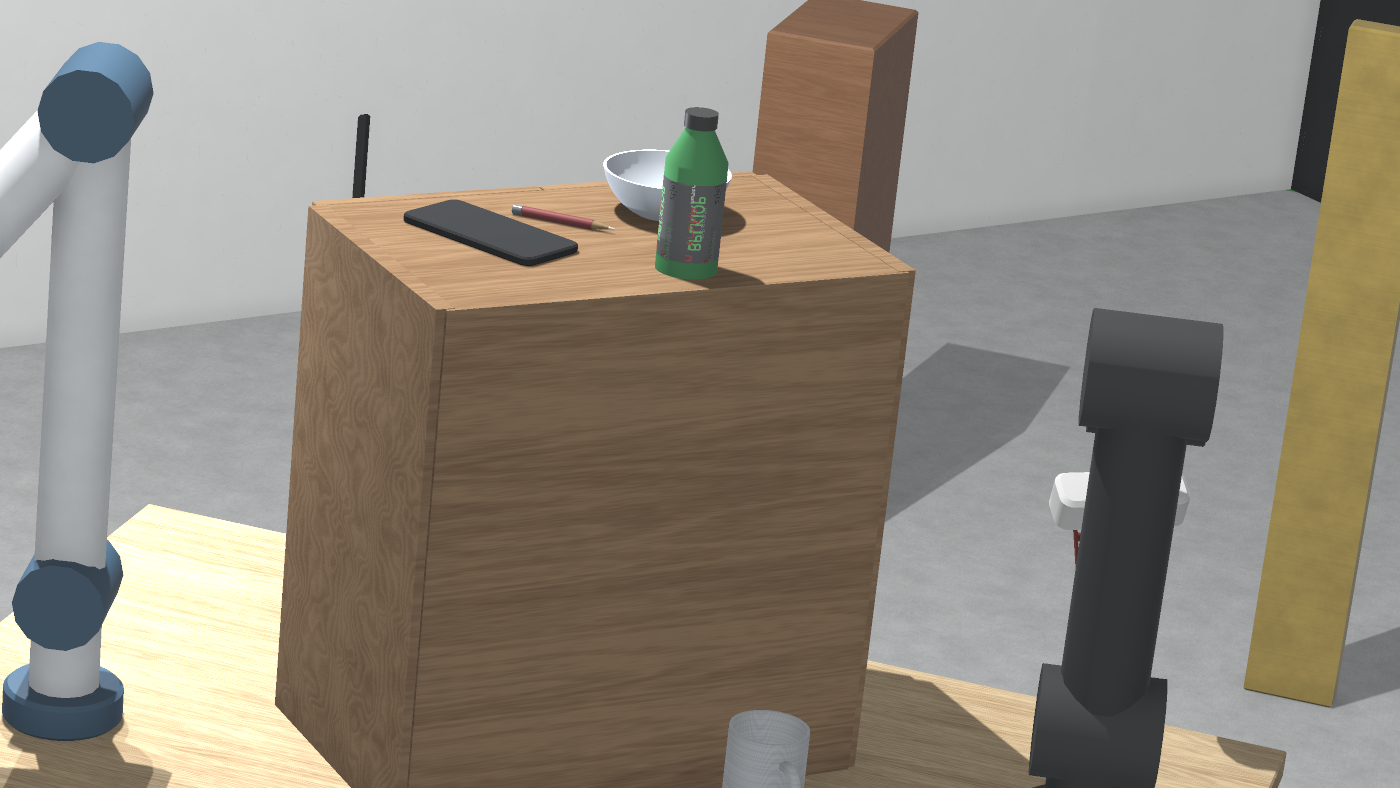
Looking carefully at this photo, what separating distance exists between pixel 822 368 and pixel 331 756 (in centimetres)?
58.6

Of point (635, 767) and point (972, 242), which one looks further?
point (972, 242)

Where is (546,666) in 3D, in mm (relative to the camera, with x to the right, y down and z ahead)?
(-139, 247, 3665)

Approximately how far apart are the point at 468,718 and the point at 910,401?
10.669 ft

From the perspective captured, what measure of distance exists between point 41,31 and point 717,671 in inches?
120.05

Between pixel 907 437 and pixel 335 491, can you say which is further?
pixel 907 437

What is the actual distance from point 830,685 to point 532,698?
0.318 meters

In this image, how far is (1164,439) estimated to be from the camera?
3.566 meters

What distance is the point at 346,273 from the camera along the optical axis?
364.3 centimetres

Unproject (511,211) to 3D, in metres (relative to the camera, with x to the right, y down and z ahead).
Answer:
(-0.175, -0.169, 3.752)

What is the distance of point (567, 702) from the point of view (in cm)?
369.1

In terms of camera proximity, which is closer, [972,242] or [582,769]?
[582,769]

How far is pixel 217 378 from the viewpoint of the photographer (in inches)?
260.52

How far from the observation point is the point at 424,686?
3610 mm

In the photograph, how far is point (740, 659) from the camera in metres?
3.767

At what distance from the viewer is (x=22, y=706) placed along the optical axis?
3.760m

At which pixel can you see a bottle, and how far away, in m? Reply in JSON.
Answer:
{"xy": [693, 200], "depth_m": 3.595}

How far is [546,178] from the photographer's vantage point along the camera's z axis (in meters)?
7.151
